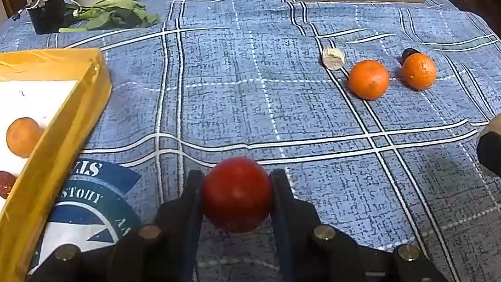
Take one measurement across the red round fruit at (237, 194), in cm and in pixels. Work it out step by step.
True size ≈ 3.1 cm
Endpoints: (237, 156), (237, 233)
Size in pixels = 233 − 156 = 77 px
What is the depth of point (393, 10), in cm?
32.8
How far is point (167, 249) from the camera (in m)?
0.072
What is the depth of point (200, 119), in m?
0.215
